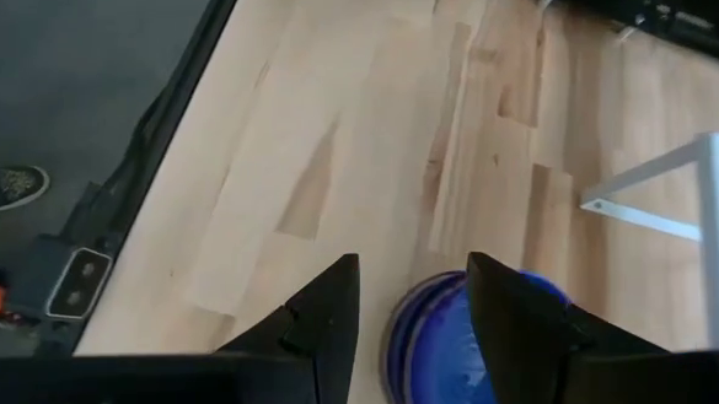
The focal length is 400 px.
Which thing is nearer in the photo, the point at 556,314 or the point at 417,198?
the point at 556,314

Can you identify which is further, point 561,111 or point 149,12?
point 561,111

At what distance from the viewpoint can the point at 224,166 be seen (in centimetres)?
33.1

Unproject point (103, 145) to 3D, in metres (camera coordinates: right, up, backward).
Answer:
(-0.201, 0.045, -0.321)

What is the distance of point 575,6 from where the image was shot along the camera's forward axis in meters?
0.457

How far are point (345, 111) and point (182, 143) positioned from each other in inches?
5.57

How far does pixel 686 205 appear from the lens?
1.311 feet

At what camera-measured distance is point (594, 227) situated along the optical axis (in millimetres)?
373

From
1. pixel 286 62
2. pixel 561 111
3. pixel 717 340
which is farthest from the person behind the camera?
pixel 561 111

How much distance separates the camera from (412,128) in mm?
372

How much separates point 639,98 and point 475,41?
203mm

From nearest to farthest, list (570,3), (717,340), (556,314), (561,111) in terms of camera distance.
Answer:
(556,314)
(717,340)
(561,111)
(570,3)

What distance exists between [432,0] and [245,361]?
0.460m

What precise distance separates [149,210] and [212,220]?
4.6cm

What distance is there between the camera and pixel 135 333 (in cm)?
28.4

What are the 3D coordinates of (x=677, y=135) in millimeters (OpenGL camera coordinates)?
(358, 75, -426)

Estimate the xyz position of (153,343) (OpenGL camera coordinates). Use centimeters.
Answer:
(-14.4, -9.9, -28.4)

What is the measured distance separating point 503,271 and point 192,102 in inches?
12.80

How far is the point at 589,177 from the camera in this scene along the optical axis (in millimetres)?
390

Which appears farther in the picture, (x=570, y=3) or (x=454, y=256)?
(x=570, y=3)

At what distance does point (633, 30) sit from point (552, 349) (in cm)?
54.5

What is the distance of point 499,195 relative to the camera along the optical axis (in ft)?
1.202

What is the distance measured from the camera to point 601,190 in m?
0.351
